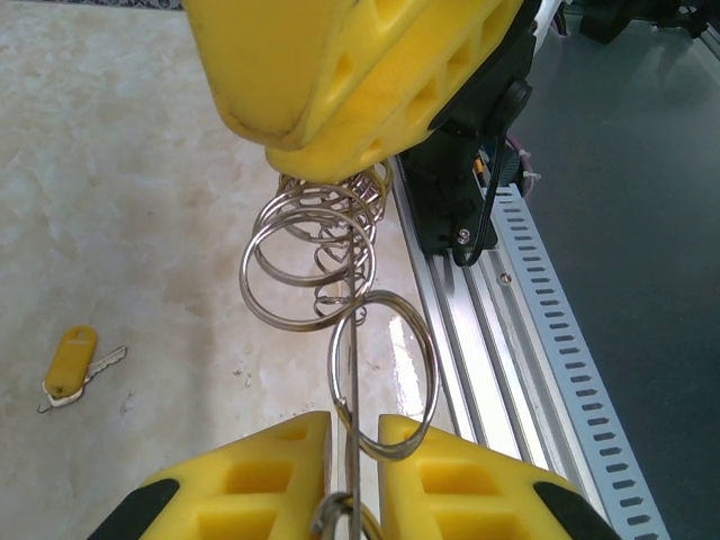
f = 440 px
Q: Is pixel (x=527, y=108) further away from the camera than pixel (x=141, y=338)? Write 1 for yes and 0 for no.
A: 1
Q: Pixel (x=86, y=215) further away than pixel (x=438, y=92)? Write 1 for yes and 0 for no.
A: 1
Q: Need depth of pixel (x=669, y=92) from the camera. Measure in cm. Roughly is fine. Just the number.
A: 58
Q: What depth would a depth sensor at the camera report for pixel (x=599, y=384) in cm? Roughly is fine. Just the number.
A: 34
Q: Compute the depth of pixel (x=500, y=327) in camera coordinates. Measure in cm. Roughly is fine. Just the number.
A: 36
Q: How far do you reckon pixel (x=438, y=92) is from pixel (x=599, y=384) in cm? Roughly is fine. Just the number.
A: 33
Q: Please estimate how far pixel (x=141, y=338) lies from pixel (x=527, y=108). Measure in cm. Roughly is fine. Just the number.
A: 47
